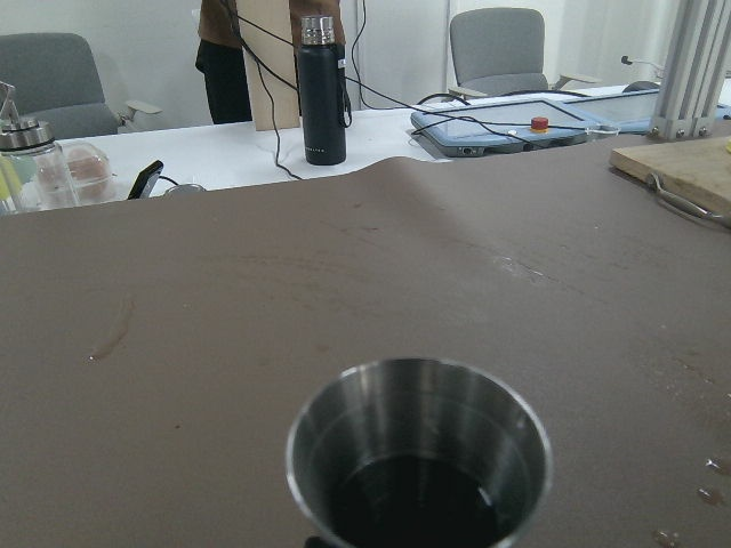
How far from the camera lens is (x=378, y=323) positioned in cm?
32.4

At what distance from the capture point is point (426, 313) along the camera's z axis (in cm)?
33.2

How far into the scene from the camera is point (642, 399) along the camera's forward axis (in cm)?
26.3

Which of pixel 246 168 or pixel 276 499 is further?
pixel 246 168

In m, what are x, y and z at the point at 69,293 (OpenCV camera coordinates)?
(-0.204, 0.012, 0.365)

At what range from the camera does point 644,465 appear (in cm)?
22.9

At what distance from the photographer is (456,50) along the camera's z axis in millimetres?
2015

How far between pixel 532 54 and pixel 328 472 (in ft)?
7.68

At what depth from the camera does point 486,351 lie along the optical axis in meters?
0.30

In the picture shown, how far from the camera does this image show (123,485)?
228 mm

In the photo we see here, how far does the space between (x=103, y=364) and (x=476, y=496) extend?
0.25 metres

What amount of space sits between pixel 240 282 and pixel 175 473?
0.16 m

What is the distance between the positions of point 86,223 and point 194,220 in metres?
0.10

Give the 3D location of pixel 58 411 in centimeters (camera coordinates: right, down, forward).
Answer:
(-15.5, 6.8, 26.8)

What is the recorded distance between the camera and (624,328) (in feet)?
1.02

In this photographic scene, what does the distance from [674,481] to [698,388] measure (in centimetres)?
6.7

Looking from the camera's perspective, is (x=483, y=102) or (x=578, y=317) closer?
(x=578, y=317)

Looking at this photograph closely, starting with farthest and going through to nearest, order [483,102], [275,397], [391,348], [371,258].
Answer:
[483,102] → [371,258] → [391,348] → [275,397]

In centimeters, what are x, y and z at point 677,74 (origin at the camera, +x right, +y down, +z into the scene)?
(34.0, -22.1, 57.6)

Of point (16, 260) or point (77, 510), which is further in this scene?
point (16, 260)

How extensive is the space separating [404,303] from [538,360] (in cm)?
9.1

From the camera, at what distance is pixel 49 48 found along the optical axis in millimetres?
1774

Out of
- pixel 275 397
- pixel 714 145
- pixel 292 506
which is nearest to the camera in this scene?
pixel 292 506
